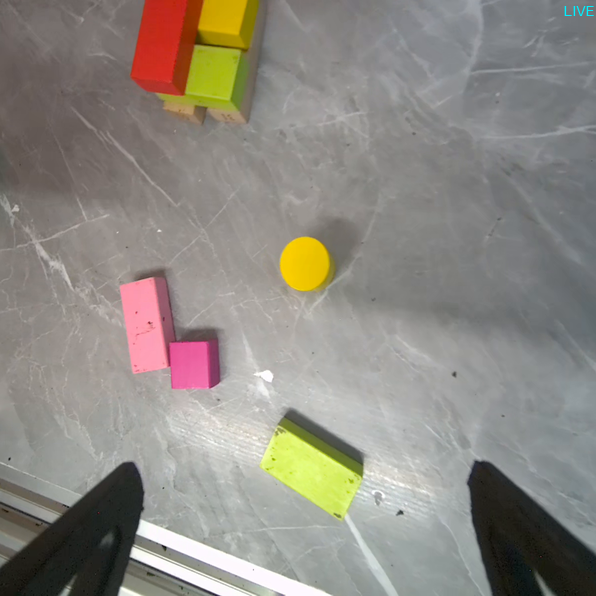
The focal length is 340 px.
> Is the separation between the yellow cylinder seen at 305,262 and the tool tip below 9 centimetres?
No.
